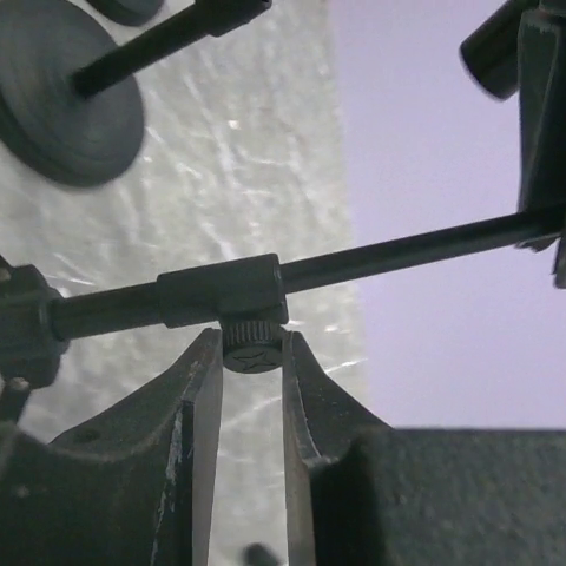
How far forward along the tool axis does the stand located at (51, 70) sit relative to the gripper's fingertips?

around 194 mm

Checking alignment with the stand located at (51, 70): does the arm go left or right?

left

